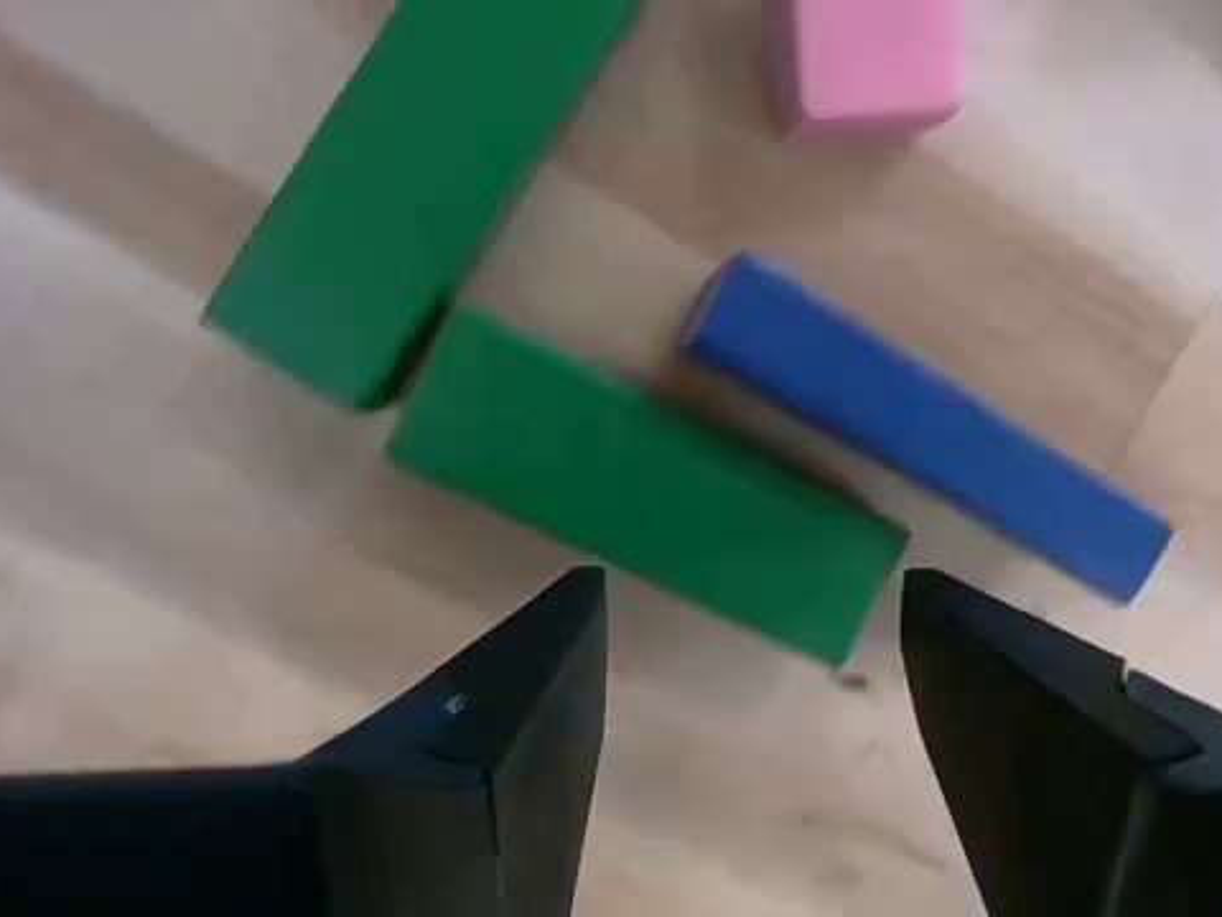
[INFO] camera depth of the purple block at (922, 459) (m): 0.125
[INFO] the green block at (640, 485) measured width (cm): 2.6
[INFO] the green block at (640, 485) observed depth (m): 0.125
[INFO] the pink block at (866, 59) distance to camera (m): 0.125
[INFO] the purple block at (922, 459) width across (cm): 1.6
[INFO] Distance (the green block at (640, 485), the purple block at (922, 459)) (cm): 4.3
